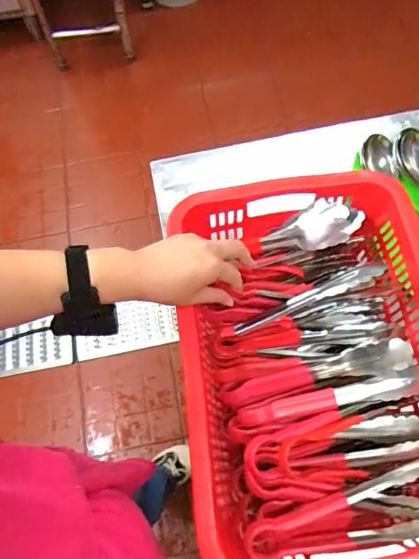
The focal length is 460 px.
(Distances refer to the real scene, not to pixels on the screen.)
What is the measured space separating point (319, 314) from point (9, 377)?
3.944 feet

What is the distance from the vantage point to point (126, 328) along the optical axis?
4.852 ft

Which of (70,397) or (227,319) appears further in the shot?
(70,397)

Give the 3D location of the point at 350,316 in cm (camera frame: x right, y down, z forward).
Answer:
(18.3, 4.8, 60.0)

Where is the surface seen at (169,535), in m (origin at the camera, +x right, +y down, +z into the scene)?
(-0.110, 0.700, 1.252)

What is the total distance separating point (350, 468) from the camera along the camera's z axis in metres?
0.512

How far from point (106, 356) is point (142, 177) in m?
0.760

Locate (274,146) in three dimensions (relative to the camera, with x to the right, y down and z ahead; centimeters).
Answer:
(11.9, -24.3, 84.5)

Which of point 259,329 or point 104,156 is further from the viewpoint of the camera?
point 104,156

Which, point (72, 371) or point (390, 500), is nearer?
point (390, 500)

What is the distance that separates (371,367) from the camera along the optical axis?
1.726ft

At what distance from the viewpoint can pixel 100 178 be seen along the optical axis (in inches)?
72.66

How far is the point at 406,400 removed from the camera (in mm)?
533

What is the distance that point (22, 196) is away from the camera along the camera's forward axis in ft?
5.807

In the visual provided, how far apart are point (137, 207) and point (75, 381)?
72.8cm

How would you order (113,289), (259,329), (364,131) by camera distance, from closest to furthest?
1. (113,289)
2. (259,329)
3. (364,131)

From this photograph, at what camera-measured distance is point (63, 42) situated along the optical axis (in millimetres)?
2071

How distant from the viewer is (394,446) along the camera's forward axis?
1.699 ft

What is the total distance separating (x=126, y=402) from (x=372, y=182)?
3.459 ft

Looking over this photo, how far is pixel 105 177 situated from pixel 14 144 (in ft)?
1.271

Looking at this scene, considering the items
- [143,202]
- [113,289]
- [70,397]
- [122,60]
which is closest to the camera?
[113,289]

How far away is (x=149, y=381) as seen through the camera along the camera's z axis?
4.664ft

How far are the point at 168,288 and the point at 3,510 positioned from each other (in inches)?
10.32
